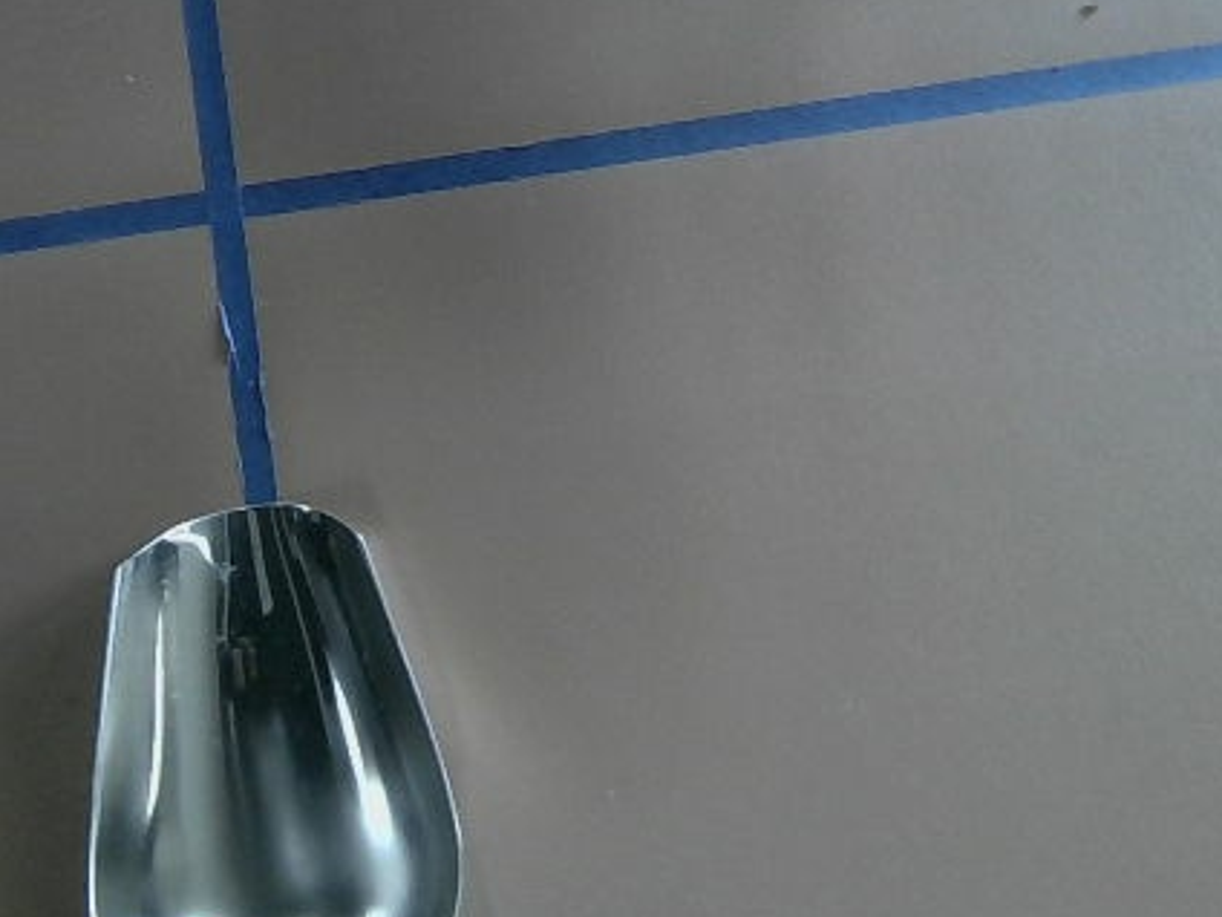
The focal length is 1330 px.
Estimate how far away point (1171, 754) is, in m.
0.379
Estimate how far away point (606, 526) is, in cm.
38.6
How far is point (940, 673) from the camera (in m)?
0.382
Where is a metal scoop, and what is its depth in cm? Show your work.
Pixel: (272, 820)
Opposite edges: (93, 820), (453, 820)
Apparent size = 453 - 93 = 360 px
Actual size ~ 9.5 cm
Distance from the camera = focal length * actual size / apparent size = 1330 * 9.5 / 360 = 35.1 cm
